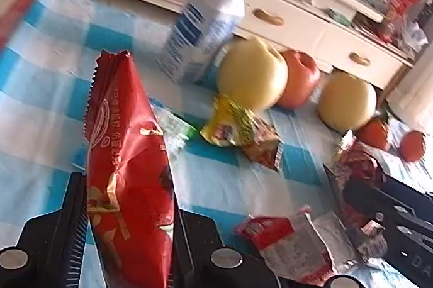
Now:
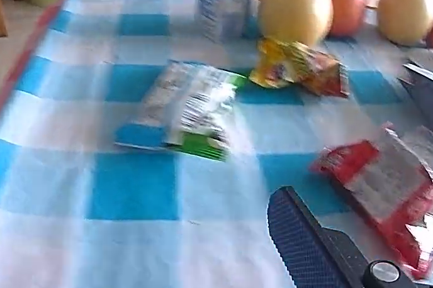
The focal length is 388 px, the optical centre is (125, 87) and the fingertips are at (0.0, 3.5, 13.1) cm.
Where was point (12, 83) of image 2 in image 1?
out of view
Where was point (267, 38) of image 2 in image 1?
[222, 95]
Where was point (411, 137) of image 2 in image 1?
[321, 220]
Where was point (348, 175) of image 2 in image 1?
[264, 243]
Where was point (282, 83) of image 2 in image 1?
[226, 144]
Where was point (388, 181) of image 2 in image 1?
[295, 257]
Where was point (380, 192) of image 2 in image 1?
[286, 264]
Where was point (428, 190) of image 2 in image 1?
[325, 272]
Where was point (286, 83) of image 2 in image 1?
[229, 144]
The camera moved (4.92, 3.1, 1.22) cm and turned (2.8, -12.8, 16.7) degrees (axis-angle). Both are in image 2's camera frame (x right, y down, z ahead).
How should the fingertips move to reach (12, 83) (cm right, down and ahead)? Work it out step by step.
Same point in image 1: out of view, so can't triangulate
Depth ≈ 32.7 cm
Right of the camera ≈ -9.8 cm
Down from the camera ≈ -0.3 cm
From the fingertips = (right, down, depth) - fingertips = (-9.8, -0.3, 32.7) - (0.0, 3.5, 13.1) = (-9.8, -3.8, 19.6) cm
Would the fingertips close on that exact spot? no
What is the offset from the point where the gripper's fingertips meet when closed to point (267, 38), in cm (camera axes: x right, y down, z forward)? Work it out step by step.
Same point in image 1: (222, 95)
Lens distortion: too large to triangulate
Depth ≈ 34.0 cm
Right of the camera ≈ 13.1 cm
Down from the camera ≈ -4.6 cm
From the fingertips = (right, down, depth) - fingertips = (13.1, -4.6, 34.0) - (0.0, 3.5, 13.1) = (13.1, -8.1, 20.9) cm
Would the fingertips close on that exact spot? no
